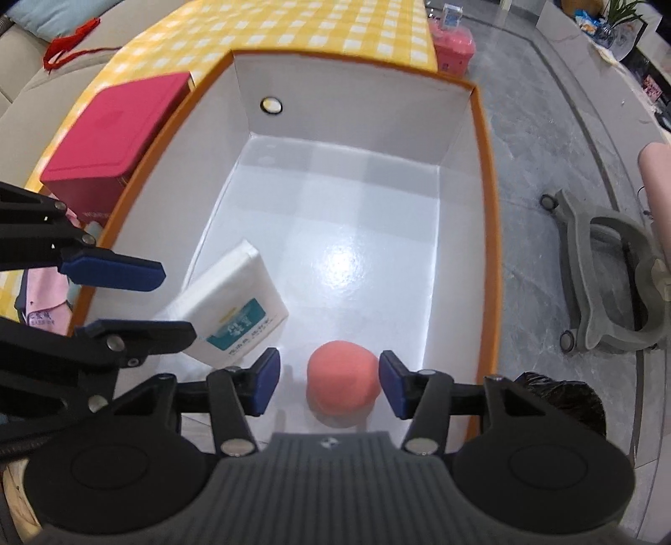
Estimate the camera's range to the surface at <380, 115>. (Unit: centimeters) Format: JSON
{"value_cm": 24.9}

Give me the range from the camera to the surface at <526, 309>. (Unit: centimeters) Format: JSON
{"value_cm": 65.5}

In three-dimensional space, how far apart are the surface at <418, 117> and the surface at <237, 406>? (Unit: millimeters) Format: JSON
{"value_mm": 259}

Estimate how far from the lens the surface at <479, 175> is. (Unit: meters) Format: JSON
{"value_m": 0.175}

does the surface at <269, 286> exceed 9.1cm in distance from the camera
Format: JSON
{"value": true}

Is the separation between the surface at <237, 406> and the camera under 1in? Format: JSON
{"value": false}

